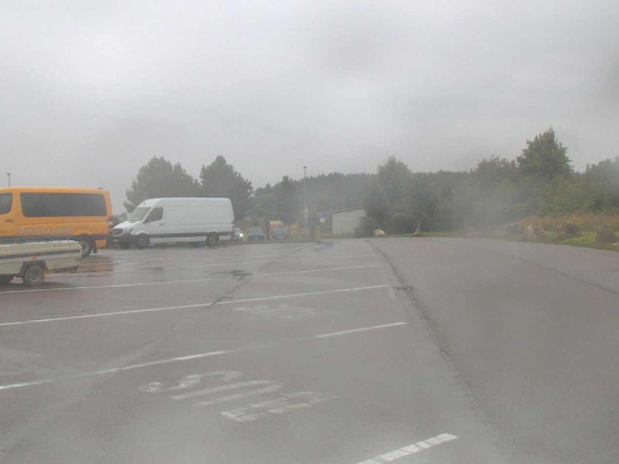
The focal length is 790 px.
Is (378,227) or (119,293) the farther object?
(378,227)

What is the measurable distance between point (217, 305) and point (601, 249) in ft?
46.1

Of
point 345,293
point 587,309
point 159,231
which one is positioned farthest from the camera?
point 159,231

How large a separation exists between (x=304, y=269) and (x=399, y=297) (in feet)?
20.0

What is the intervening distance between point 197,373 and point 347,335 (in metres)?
2.44

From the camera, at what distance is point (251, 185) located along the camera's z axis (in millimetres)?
52193

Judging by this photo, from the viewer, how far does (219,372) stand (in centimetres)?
736

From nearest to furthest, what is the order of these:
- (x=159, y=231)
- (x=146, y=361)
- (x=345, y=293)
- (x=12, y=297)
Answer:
(x=146, y=361) → (x=345, y=293) → (x=12, y=297) → (x=159, y=231)

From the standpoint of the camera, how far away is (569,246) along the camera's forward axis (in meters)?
24.6

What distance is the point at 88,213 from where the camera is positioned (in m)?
27.2

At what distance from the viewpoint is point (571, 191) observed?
65875 mm

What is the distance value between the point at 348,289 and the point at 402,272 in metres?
3.82

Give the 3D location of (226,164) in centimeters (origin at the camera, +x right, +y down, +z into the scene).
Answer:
(-544, -424, 5193)

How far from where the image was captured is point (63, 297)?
1332 cm

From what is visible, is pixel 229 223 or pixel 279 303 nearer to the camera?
pixel 279 303

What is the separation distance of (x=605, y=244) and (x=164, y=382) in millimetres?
19393

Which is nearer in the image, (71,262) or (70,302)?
(70,302)

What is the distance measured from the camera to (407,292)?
44.6 feet

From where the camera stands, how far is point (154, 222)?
135 feet

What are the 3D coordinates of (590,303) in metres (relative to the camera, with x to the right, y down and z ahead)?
(4.08, 1.00, 11.51)

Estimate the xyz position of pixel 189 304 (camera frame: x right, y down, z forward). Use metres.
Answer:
(-1.87, 1.07, 12.30)

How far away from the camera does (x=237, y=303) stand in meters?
12.5

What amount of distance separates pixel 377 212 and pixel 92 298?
64631 mm
